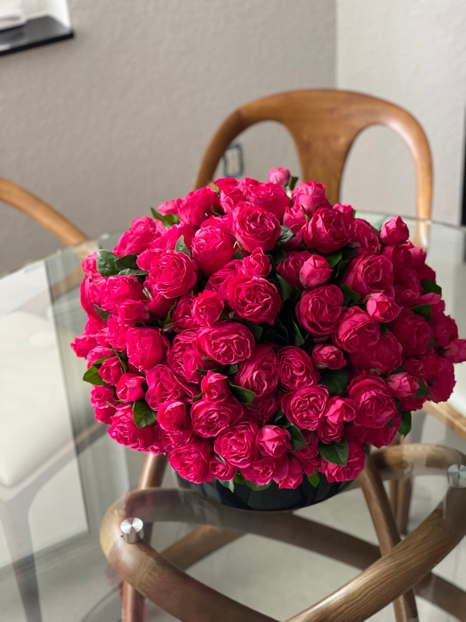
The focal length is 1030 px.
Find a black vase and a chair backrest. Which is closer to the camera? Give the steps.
Black vase: pixel (268, 495), depth ≈ 128.7 cm
Chair backrest: pixel (324, 134), depth ≈ 224.7 cm
Compare the depths: 128.7 < 224.7
Closer: black vase
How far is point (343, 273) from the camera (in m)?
1.206
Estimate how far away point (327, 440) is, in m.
1.172
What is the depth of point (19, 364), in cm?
174.1
